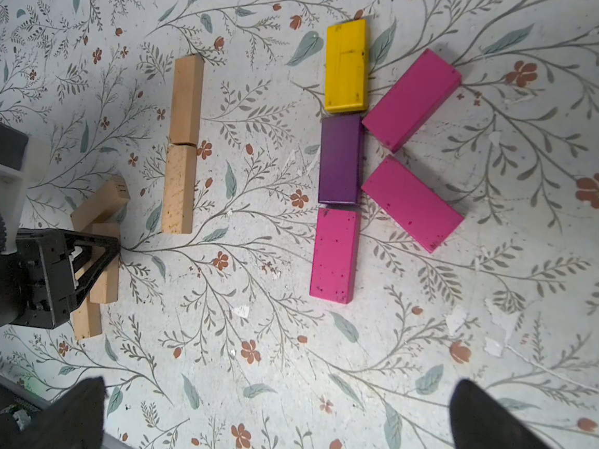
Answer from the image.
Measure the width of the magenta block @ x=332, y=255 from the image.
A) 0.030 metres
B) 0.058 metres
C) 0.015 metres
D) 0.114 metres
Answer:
A)
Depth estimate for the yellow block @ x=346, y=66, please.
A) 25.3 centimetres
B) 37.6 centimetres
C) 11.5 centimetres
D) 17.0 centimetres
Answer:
A)
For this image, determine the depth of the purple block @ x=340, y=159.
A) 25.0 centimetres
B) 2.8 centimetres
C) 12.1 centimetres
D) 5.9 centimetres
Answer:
A)
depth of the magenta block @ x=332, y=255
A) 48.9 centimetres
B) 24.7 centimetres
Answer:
B)
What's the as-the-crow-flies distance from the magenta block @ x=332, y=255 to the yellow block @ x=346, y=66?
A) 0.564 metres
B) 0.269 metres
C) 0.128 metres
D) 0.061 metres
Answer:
C)
